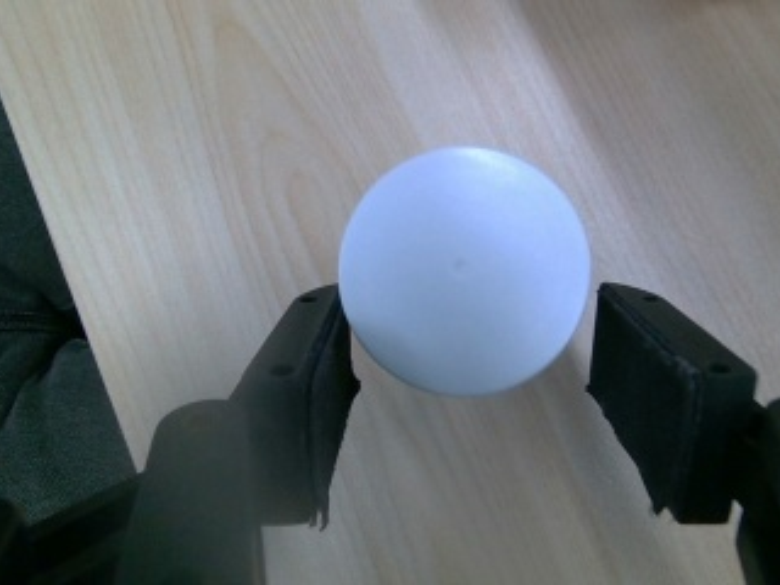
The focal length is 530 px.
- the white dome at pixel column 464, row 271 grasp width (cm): 4.0
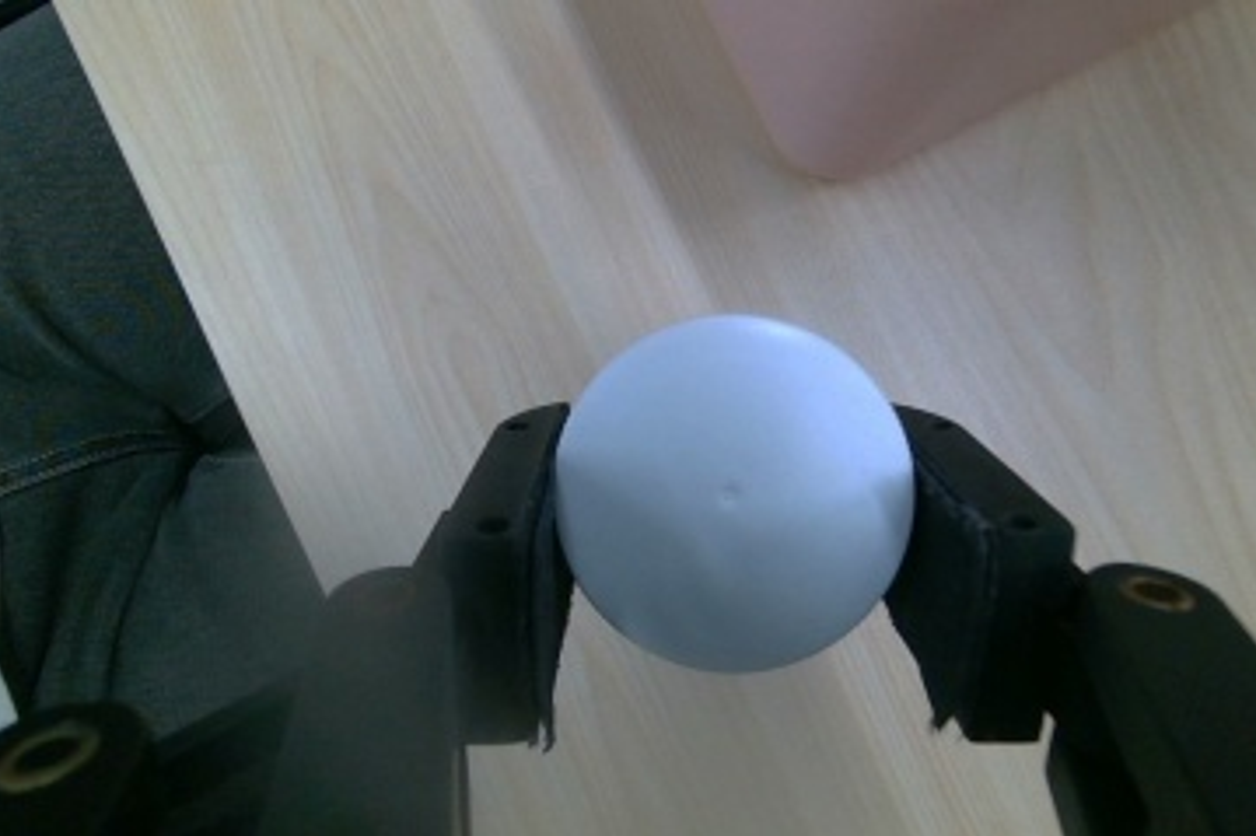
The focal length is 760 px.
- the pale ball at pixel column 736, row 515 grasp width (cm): 4.0
